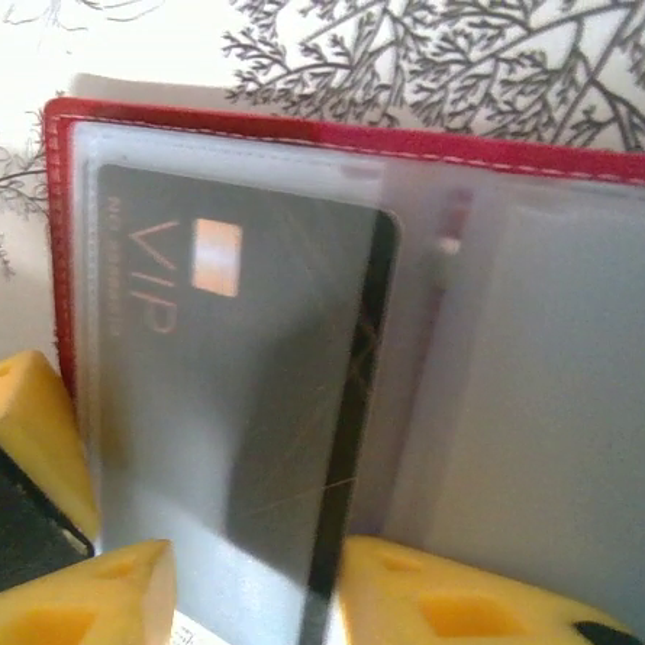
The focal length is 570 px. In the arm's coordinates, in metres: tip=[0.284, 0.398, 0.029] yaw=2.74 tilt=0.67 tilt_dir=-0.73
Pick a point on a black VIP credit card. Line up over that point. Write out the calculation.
Black VIP credit card: at (232, 363)
Spot straight below the gripper: (270, 552)
Error right in the picture ≈ -0.006 m
Error up in the picture ≈ 0.033 m
Picture right, in the arm's axes = (cos(yaw), sin(yaw)) = (cos(2.74), sin(2.74)) = (-0.920, 0.391)
Picture up, in the arm's axes = (-sin(yaw), cos(yaw)) = (-0.391, -0.920)
Move = error right × picture right + error up × picture up = -0.006 × (-0.920, 0.391) + 0.033 × (-0.391, -0.920) = (-0.007, -0.033) m
New position = tip + move = (0.284, 0.398) + (-0.007, -0.033) = (0.277, 0.365) m
Distance to move = √((-0.007)² + (-0.033)²) = 0.034 m
Lined up before the move (within 0.02 m)? 0.034 ≥ 0.02, so no
